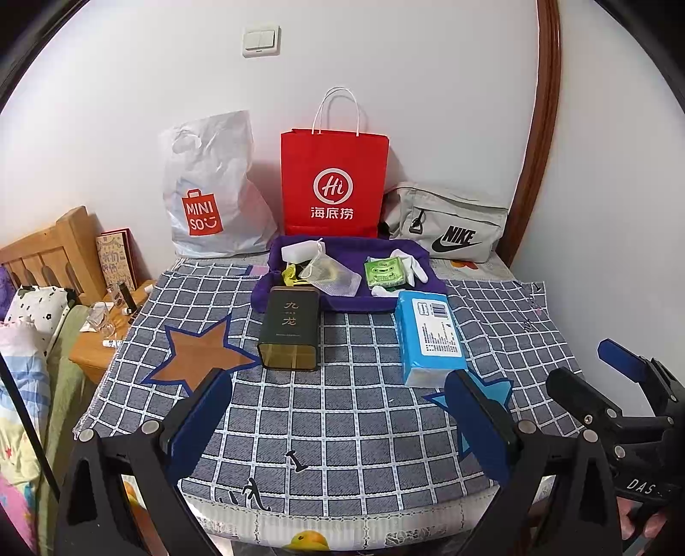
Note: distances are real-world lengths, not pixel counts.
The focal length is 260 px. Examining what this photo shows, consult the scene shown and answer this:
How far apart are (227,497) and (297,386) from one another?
18.3cm

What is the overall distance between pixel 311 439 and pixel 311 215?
466 millimetres

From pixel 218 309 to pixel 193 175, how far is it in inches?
10.34

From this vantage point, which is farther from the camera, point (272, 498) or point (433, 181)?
point (433, 181)

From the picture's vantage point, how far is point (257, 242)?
1.842ft

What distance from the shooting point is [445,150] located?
0.592 metres

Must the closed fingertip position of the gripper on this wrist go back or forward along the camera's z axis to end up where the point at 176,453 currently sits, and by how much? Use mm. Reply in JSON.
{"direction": "back", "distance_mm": 71}

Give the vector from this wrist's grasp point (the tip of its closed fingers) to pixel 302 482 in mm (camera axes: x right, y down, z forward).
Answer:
(-42, 178, 115)

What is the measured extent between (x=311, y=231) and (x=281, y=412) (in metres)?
0.424

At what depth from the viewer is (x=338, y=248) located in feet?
1.977

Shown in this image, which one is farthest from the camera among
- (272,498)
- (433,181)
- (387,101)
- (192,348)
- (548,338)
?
(433,181)

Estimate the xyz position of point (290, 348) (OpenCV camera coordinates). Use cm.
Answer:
(-6.3, 6.6, 33.6)

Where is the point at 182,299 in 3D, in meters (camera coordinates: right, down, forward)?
(-0.308, 0.003, 0.456)

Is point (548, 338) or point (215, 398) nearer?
point (215, 398)

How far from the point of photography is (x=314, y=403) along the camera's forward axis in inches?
13.07

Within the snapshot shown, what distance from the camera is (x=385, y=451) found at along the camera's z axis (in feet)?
0.937

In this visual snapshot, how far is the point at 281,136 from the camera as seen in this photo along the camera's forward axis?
0.459 m

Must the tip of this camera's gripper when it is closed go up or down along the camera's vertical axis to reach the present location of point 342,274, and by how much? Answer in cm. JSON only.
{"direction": "up", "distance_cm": 7.9}

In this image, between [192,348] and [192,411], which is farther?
[192,348]

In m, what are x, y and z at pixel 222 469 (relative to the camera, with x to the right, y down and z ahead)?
(-0.137, 0.204, 0.241)

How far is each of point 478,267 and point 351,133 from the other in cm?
47.6

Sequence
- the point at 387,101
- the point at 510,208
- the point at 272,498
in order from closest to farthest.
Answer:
1. the point at 272,498
2. the point at 387,101
3. the point at 510,208

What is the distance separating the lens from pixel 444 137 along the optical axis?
1.860 ft

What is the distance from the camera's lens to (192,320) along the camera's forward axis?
0.421 m

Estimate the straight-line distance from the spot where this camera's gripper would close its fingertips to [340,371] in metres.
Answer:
0.255

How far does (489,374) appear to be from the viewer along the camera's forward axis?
374 mm

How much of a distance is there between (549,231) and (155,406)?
0.999 m
